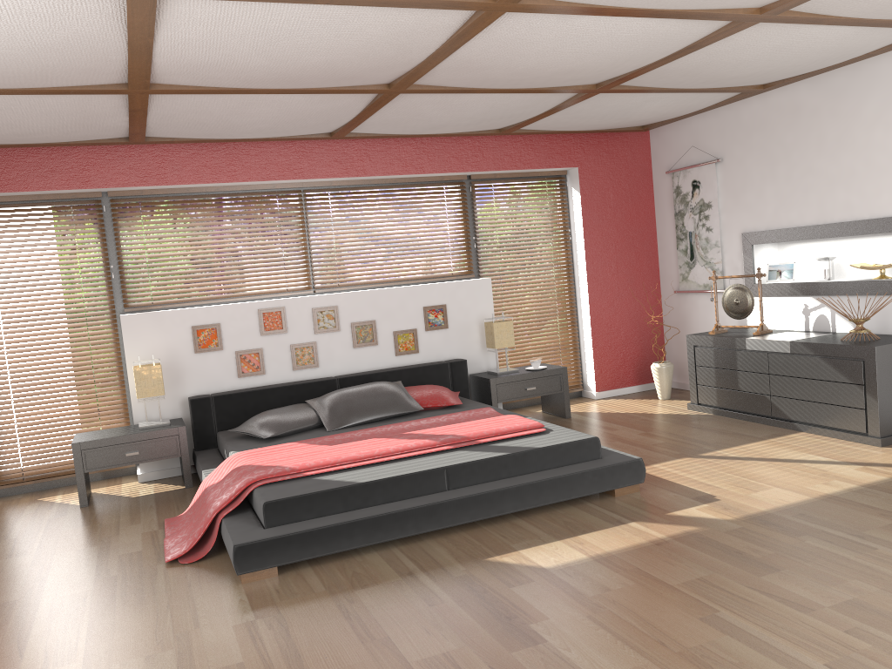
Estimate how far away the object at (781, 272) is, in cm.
606.2
